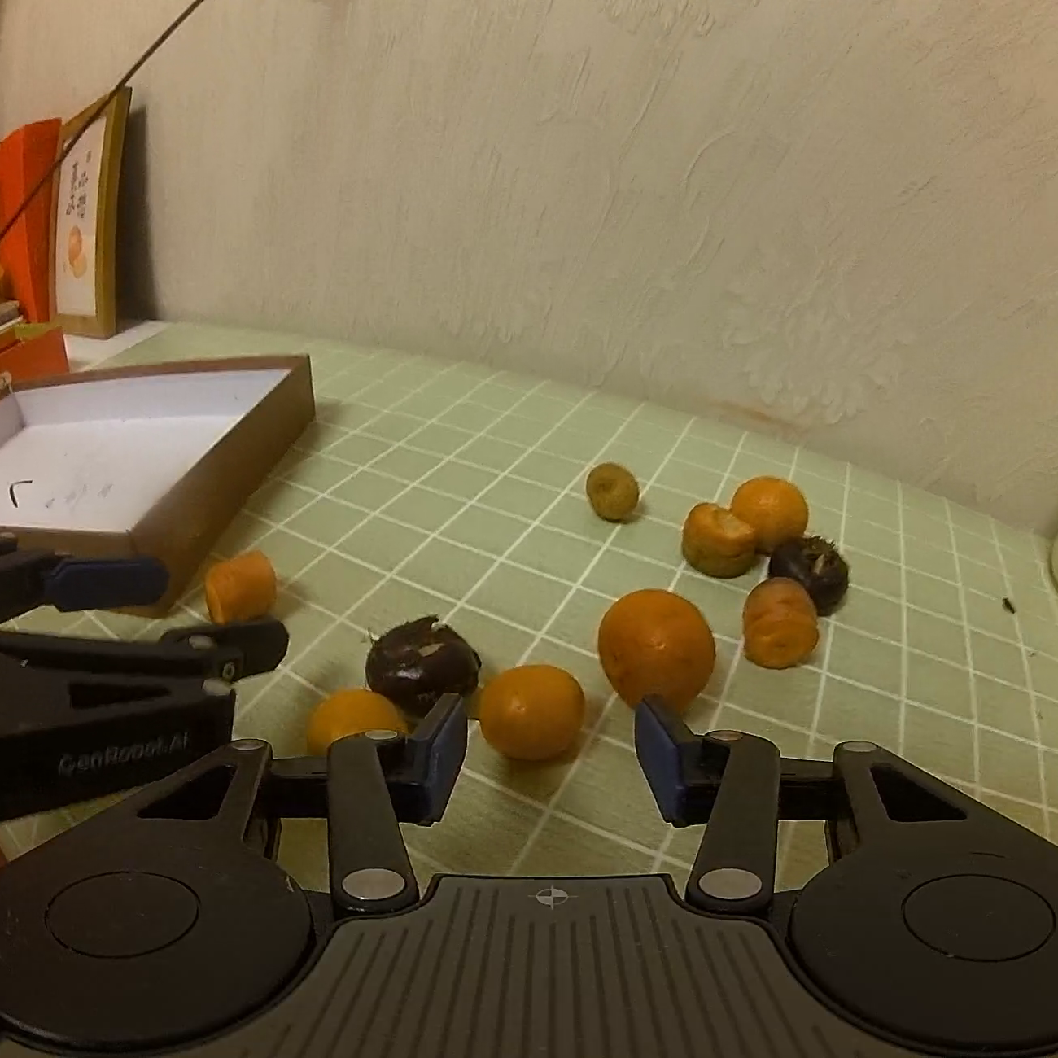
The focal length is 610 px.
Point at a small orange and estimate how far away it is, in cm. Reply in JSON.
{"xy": [531, 710], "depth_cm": 18.5}
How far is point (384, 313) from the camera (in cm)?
51.8
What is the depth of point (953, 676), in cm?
23.1
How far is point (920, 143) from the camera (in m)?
0.26
